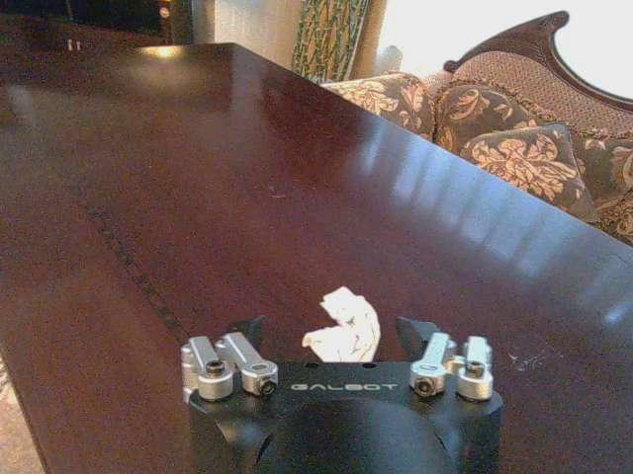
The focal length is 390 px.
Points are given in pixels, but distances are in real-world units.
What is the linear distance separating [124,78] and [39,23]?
2.021 metres

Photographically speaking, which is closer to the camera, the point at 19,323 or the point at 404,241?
the point at 19,323

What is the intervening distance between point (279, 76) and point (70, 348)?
0.492 m

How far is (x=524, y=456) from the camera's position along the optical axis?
193mm

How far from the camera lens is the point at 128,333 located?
0.211 m

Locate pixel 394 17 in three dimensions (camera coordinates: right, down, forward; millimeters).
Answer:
(498, -1359, 2345)

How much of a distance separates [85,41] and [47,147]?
6.957 feet

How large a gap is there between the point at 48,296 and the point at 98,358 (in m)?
0.056

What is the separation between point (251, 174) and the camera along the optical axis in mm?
360

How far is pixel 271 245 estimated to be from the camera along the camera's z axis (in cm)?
28.8

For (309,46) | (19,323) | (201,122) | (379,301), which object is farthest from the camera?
(309,46)

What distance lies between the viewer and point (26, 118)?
0.373m

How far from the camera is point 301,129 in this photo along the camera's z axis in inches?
17.69

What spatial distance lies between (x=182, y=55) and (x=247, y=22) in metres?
2.113

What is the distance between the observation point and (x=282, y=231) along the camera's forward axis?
0.995 ft

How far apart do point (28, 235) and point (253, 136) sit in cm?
23.2

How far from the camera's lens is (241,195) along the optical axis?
33.2 centimetres

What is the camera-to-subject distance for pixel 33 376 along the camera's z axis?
0.603 ft

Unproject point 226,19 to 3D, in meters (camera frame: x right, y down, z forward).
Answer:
(-0.511, -1.317, 2.292)

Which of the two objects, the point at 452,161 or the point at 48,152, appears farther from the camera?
the point at 452,161

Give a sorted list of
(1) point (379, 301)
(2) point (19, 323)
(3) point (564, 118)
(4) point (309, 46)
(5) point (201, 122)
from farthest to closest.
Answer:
(4) point (309, 46) > (3) point (564, 118) > (5) point (201, 122) > (1) point (379, 301) > (2) point (19, 323)

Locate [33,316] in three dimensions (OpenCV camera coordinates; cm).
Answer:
(-15.3, 4.2, 20.9)

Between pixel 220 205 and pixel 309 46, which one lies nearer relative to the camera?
pixel 220 205
